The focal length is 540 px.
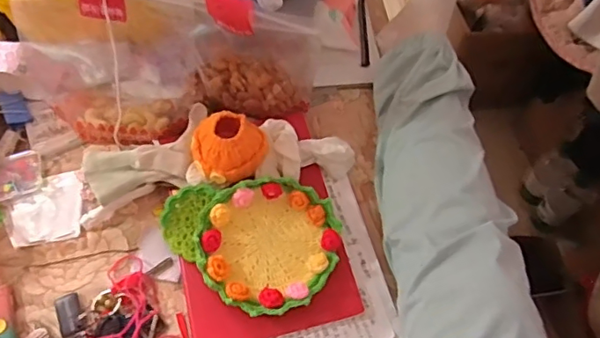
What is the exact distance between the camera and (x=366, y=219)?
0.628 metres

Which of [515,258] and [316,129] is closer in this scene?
[515,258]

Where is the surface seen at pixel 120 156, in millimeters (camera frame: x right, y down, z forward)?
(-197, -14, 592)

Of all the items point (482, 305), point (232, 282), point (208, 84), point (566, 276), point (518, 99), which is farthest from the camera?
point (518, 99)

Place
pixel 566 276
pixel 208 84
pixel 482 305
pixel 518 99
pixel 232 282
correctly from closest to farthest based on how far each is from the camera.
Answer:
pixel 482 305
pixel 232 282
pixel 208 84
pixel 566 276
pixel 518 99

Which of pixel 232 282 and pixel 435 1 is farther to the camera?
pixel 435 1

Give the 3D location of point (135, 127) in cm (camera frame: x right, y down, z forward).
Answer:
(-19.0, -4.8, 62.2)

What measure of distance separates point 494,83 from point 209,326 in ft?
3.131

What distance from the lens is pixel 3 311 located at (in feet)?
1.816

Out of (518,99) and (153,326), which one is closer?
(153,326)

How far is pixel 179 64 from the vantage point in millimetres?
706

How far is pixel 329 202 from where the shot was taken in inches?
23.58

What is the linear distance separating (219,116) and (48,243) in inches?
9.19

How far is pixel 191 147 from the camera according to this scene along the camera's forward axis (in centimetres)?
59.3

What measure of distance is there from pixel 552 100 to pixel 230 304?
2.805ft

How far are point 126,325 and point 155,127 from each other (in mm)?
222

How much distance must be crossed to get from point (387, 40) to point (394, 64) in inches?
2.92

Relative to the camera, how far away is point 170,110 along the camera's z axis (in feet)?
2.101

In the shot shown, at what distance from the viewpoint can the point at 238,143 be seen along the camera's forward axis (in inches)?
22.20

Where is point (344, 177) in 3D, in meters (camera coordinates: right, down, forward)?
(0.052, 0.010, 0.634)

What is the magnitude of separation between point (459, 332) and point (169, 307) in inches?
11.57

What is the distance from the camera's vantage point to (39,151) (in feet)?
2.073

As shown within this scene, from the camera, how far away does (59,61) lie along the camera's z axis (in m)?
0.666
